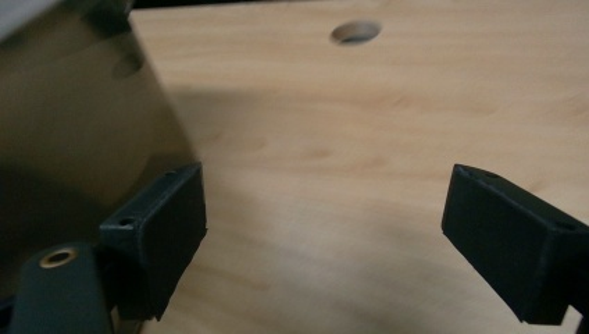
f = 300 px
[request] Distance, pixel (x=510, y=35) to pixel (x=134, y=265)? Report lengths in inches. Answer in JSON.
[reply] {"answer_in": 12.2}
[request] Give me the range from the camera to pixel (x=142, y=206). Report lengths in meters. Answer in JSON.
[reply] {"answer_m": 0.070}
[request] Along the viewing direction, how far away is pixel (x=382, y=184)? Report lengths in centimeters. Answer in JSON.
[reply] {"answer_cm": 18.0}
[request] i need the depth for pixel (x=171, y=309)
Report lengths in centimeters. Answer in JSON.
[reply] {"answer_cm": 15.7}
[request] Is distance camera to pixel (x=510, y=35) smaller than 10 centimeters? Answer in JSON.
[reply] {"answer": false}
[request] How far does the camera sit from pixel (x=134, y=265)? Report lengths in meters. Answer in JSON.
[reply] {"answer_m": 0.064}
